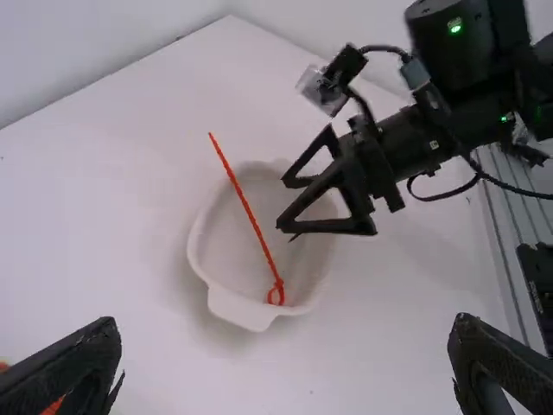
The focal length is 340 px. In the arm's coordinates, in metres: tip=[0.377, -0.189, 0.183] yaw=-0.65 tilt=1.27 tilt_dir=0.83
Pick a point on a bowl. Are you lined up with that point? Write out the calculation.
Bowl: at (238, 316)
Going straight down, the gripper lands: below the image
Error right in the image ≈ 0.009 m
Error up in the image ≈ 0.097 m
Image right, in the arm's axes = (cos(yaw), sin(yaw)) = (cos(-0.65), sin(-0.65)) = (0.796, -0.605)
Image up, in the arm's axes = (-sin(yaw), cos(yaw)) = (0.605, 0.796)
Move = error right * image right + error up * image up = 0.009 * (0.796, -0.605) + 0.097 * (0.605, 0.796) = (0.066, 0.072) m
New position = tip + move = (0.377, -0.189) + (0.066, 0.072) = (0.443, -0.117) m
Distance to move = sqrt(0.066^2 + 0.072^2) = 0.098 m
Lined up (within 0.02 m)? 0.098 >= 0.02, so no
